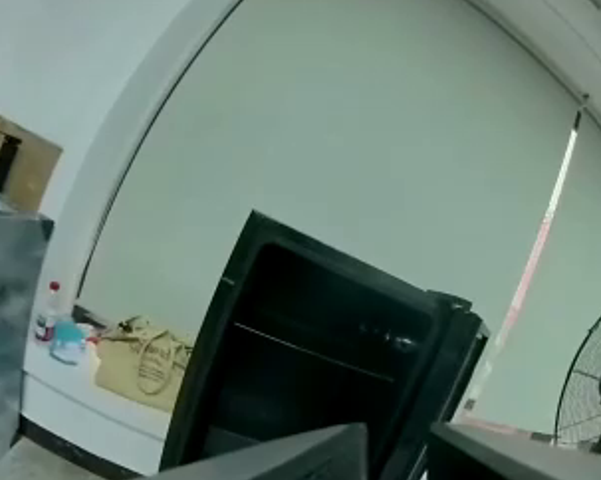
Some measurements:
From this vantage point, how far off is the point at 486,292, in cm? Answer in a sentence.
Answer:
The distance between the lens and the point at 486,292 is 107.3 cm.
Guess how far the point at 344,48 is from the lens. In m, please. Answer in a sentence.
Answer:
Relative to the camera, the point at 344,48 sits at a depth of 1.084 m.
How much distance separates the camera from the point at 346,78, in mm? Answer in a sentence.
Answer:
The distance between the lens and the point at 346,78 is 1077 mm.
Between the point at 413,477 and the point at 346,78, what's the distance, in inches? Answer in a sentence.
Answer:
The distance from the point at 413,477 to the point at 346,78 is 48.2 in.
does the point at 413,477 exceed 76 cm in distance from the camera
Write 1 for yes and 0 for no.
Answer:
0
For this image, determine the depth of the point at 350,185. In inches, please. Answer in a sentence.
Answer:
The distance between the lens and the point at 350,185 is 41.7 in.
